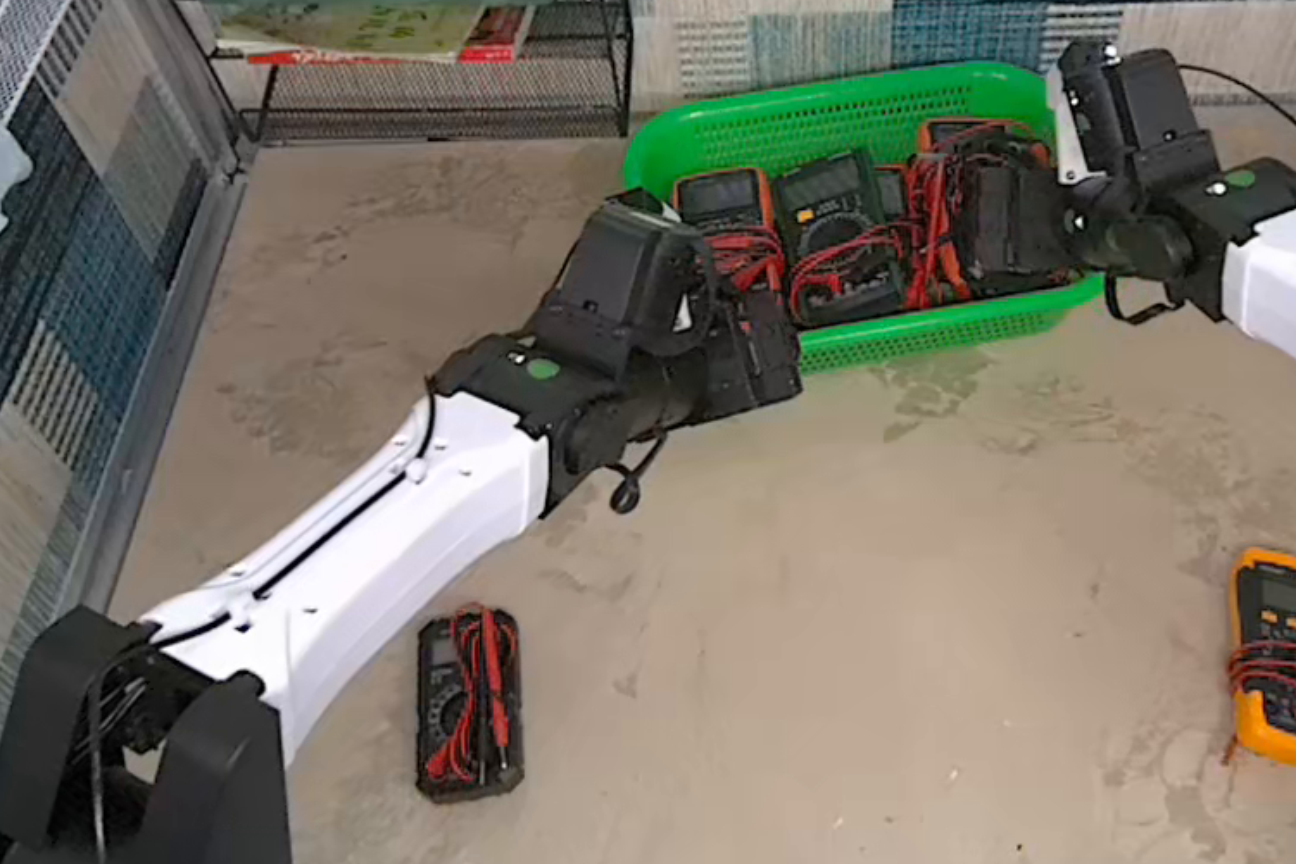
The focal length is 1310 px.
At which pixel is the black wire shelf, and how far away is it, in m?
(504, 12), 1.066 m
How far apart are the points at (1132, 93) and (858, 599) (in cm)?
43.0
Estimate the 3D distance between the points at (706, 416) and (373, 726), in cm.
33.3
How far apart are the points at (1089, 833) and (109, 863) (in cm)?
59.5
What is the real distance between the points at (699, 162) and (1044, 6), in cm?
34.7
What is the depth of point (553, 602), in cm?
94.0
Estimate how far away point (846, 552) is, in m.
0.959
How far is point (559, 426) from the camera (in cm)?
60.0
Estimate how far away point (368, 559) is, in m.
0.507
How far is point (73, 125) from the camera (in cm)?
102.9
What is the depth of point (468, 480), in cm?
55.6
